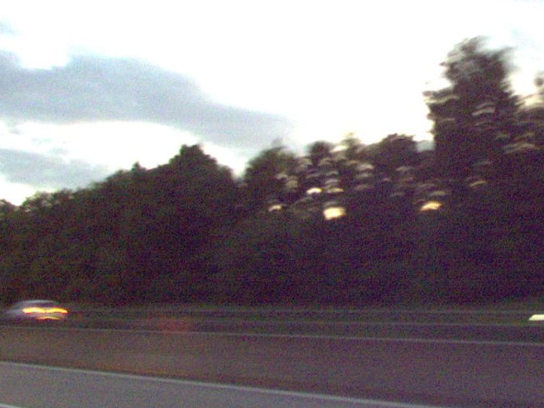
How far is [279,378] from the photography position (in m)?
13.6

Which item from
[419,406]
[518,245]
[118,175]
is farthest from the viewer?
[118,175]

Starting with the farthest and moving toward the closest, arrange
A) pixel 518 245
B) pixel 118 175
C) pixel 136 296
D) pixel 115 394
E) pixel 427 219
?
pixel 118 175 → pixel 136 296 → pixel 427 219 → pixel 518 245 → pixel 115 394

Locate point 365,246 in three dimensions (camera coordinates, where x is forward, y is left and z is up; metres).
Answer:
(49.07, -5.90, -2.56)

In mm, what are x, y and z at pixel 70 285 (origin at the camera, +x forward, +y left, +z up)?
(78779, 18921, -7690)

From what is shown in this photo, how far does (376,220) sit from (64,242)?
43.2 meters

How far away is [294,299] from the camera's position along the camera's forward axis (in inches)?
2045

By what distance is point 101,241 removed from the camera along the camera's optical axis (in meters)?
77.2

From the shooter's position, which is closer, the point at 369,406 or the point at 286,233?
the point at 369,406

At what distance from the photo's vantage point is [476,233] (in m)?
41.3

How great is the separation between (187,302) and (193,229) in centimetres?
577

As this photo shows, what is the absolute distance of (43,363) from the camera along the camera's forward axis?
2045cm

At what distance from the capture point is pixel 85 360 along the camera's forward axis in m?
19.0

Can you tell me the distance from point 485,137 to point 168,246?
101 feet

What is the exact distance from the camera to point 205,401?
11913 millimetres

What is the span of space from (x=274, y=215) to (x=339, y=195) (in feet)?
24.0

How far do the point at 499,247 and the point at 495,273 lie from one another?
4.81ft

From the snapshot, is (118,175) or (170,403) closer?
(170,403)

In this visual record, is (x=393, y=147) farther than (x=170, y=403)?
Yes

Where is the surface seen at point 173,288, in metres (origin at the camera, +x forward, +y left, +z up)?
(62.35, 7.43, -6.38)

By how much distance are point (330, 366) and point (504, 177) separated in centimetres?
3091

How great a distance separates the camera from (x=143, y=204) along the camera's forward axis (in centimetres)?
6511

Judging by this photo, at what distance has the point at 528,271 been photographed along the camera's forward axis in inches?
1559
